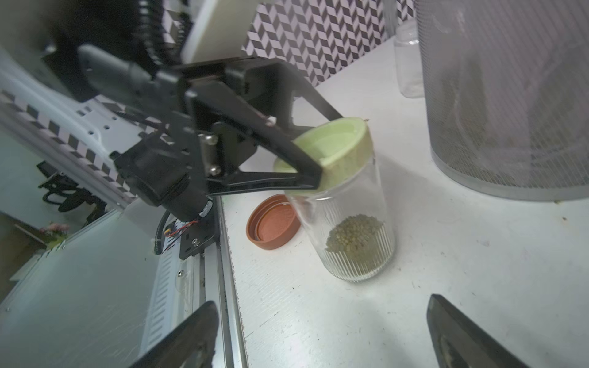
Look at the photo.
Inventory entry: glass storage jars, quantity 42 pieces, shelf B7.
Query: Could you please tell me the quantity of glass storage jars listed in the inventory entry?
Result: The listed quantity is 42 pieces.
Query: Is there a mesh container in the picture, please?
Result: Yes, there is a grey mesh container in the picture.
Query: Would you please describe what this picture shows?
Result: A black robotic gripper holds a clear jar with a pale green lid and some dried greenish contents over a white table, with an orange-brown lid and a grey mesh container nearby.
Query: Which sits further from the lens, the orange-brown lid near <274, 223> or pixel <155, 269>? Answer in JSON.
Result: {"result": "pixel <155, 269>"}
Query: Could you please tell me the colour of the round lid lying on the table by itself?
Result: The lid lying on the table is orange-brown.
